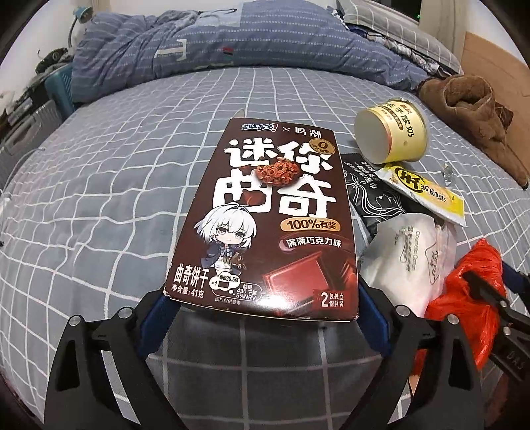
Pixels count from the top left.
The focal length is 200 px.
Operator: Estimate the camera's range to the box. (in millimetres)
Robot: 101
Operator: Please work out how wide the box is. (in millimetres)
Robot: 88
